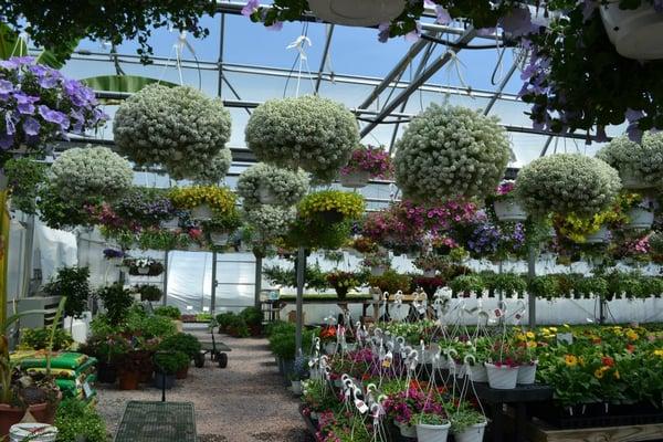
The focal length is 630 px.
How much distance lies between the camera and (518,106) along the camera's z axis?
961cm

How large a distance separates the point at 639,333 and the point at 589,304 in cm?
1335

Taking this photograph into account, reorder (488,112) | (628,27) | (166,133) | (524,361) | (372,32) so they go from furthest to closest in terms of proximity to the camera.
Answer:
(488,112) > (372,32) > (524,361) > (166,133) > (628,27)

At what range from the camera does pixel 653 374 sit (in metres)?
3.80

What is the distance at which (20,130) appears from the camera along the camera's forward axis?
2.51 meters

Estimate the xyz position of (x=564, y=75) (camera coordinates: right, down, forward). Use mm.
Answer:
(565, -353, 1530)

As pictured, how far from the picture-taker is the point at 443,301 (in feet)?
15.9

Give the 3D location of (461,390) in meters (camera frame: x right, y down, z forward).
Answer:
(0.84, 1.09, 4.07)

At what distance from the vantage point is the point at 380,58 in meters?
8.35

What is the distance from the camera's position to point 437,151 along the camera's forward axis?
3.21m

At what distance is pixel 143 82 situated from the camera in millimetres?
6059

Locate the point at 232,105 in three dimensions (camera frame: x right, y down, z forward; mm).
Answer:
(-1109, -1295, 7066)

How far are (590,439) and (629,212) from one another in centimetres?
276

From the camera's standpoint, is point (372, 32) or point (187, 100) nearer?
point (187, 100)

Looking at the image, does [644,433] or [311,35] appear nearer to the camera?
[644,433]

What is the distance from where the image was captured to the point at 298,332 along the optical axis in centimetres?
728

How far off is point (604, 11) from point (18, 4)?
1809 millimetres

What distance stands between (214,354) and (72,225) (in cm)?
298

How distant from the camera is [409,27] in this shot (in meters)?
1.56

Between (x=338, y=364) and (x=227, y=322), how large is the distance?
31.7 feet

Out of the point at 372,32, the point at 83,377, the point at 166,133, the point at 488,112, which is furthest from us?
the point at 488,112

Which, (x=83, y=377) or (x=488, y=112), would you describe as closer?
(x=83, y=377)

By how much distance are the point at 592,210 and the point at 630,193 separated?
139cm
